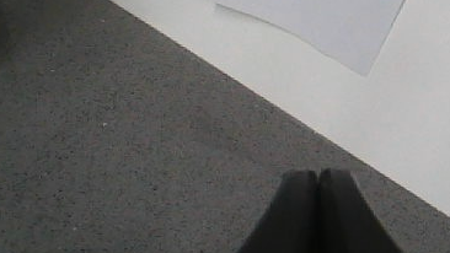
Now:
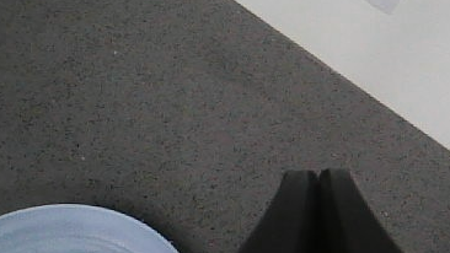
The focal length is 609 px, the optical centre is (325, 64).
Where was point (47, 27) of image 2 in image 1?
[39, 103]
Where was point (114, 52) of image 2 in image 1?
[104, 124]
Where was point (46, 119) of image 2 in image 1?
[38, 192]
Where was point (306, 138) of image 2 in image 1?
hidden
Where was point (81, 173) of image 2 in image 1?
[73, 244]
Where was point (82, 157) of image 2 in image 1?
[74, 228]
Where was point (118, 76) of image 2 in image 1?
[108, 147]
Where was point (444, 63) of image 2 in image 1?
[419, 120]
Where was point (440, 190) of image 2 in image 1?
[424, 245]
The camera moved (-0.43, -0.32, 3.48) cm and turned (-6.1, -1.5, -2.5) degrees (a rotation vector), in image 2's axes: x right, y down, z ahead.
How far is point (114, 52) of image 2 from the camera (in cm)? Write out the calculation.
In image 1: (104, 124)
Lens distortion: small
Corrected for the turn = (104, 124) rotated by (6.1, 1.5, 2.5) degrees = (122, 50)
Parallax in x = 122 - 114 = 8 px, too small to triangulate
Depth ≈ 63.1 cm
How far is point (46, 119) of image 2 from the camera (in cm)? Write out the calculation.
In image 1: (38, 192)
Lens distortion: small
Corrected for the turn = (38, 192) rotated by (6.1, 1.5, 2.5) degrees = (58, 113)
Parallax in x = 58 - 46 = 12 px
Pixels from centre = 58 - 325 = -267 px
Depth = (focal length · move right - pixels from centre · move ahead) / parallax = (609 · (-0.43) - (-267) · 3.48) / 12 = (-261.87 - (-929.16)) / 12 = 667.29 / 12 = 55.6 cm
